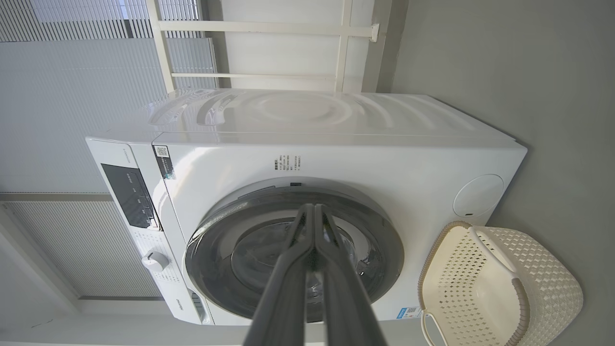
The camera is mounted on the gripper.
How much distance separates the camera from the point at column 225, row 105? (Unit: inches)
21.5 in
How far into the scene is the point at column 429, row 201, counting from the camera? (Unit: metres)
0.454 m
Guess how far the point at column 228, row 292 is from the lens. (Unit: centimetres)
54.0 cm
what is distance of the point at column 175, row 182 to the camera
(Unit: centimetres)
40.7 cm
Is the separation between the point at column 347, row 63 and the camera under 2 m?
yes
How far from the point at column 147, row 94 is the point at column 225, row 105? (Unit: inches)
32.0 in
